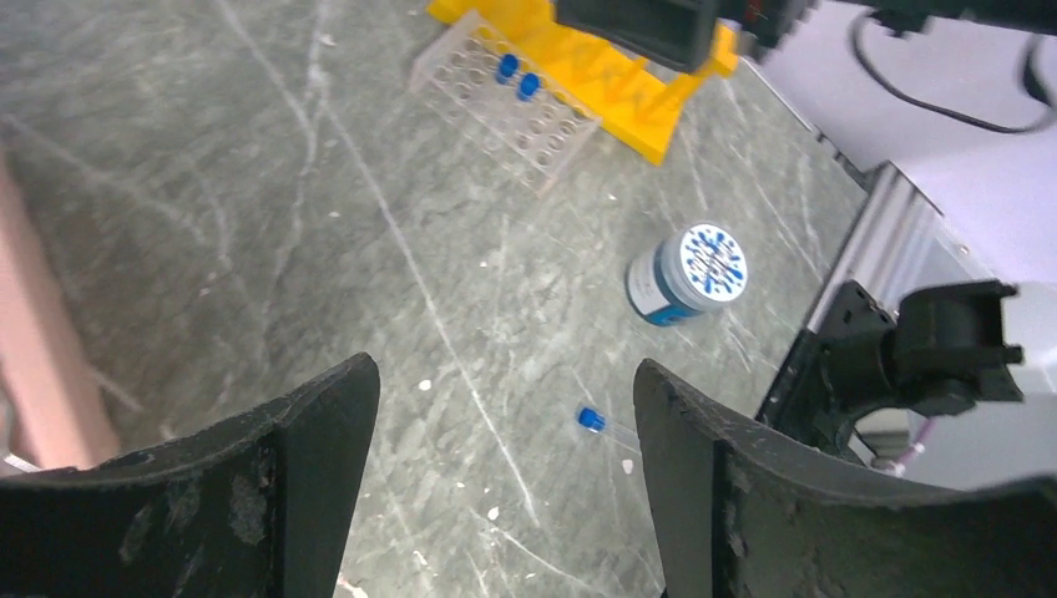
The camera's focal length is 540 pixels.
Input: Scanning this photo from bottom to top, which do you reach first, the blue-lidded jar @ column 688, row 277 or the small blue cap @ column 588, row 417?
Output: the small blue cap
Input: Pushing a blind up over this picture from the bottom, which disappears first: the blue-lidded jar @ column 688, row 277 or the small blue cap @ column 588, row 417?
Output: the small blue cap
